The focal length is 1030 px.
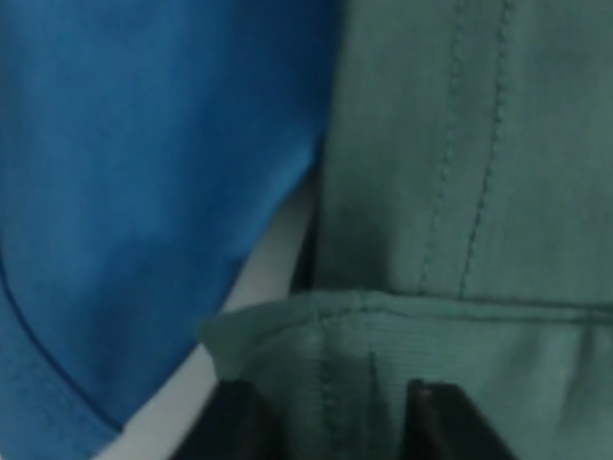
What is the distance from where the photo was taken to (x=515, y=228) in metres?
0.137

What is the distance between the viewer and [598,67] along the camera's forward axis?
13.5 centimetres

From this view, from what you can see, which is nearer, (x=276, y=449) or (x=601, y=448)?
(x=276, y=449)

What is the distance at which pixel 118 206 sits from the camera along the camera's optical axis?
0.438 feet

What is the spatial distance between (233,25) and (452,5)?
2.9cm

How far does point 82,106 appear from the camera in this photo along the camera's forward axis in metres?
0.130

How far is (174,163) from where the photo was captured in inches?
5.38

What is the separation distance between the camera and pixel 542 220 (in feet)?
0.451

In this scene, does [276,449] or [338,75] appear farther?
[338,75]

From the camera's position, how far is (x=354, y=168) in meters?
0.137

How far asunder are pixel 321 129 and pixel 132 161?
2.6 centimetres

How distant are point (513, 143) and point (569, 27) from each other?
0.017m

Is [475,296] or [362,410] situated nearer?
[362,410]

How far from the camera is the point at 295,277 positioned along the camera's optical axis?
0.150 meters

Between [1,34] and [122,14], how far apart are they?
15 mm

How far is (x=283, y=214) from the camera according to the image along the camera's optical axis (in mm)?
150

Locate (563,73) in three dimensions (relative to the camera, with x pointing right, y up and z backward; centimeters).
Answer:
(3.4, 2.1, -13.5)

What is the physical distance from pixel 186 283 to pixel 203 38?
0.107ft

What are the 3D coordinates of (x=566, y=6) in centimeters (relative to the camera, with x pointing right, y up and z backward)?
(3.4, 2.9, -13.4)

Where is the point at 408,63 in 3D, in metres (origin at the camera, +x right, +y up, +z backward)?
(0.013, 0.022, -0.135)

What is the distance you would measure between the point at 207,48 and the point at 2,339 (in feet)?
0.152
